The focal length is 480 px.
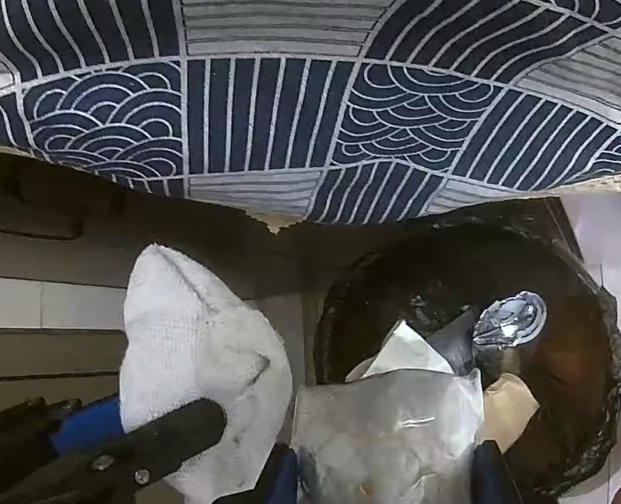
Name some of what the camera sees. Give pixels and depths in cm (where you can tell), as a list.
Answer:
- blue-and-white patterned cloth [464, 17]: 15.4 cm
- black bag [588, 383]: 31.3 cm
- crumpled clear plastic bag [386, 446]

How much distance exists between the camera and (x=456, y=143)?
250 millimetres

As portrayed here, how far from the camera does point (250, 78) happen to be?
0.661 ft

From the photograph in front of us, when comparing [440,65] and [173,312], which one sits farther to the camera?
[440,65]

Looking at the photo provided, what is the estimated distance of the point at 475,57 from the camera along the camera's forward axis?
186 mm

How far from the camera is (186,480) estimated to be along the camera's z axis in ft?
0.534

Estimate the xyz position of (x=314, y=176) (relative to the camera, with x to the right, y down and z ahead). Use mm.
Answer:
(2, -42, 266)

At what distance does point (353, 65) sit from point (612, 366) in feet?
0.864

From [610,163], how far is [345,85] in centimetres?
16.7

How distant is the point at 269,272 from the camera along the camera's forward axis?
1.097m

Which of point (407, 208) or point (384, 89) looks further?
point (407, 208)

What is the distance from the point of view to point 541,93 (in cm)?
21.0

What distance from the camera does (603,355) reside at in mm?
293

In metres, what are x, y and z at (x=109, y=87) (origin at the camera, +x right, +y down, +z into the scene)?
(-0.088, -0.074, 0.187)

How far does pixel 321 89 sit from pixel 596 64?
0.122m

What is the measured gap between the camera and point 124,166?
228 mm

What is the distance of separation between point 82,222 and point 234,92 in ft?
0.952

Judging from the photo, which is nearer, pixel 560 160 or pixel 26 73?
pixel 26 73
